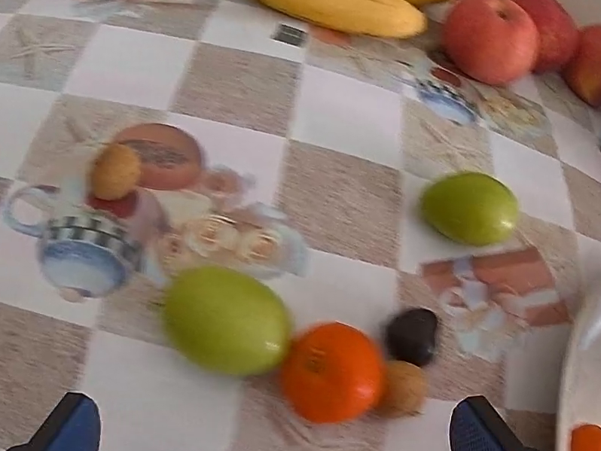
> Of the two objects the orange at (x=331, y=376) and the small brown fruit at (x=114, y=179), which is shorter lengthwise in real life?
the small brown fruit
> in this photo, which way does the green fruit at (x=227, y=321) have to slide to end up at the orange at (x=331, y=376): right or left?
right
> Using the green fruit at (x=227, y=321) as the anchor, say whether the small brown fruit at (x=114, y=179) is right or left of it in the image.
left
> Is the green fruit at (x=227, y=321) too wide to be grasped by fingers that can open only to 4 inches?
no
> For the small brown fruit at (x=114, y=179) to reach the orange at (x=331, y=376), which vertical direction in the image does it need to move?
down
